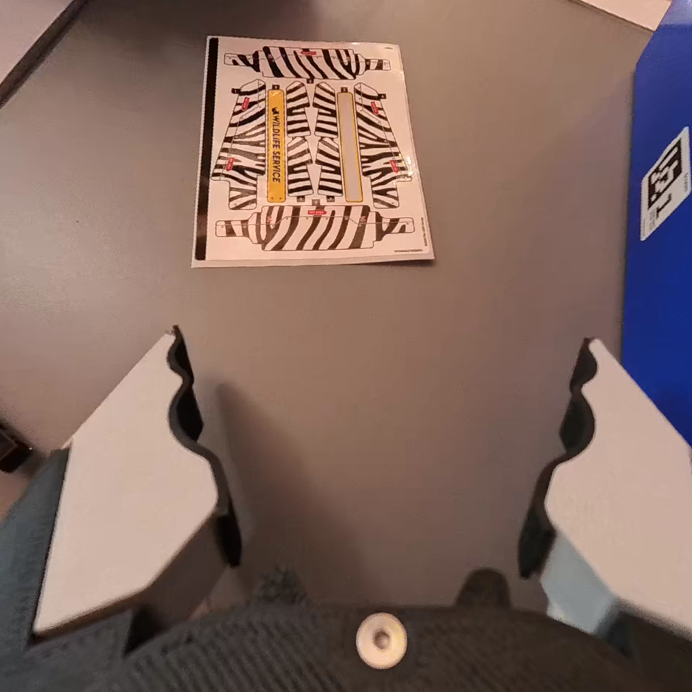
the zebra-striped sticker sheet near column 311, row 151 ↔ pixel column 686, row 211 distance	166 millimeters
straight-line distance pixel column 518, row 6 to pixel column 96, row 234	289 millimeters
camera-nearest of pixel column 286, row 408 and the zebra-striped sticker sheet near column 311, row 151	pixel column 286, row 408
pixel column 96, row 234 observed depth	186 millimeters
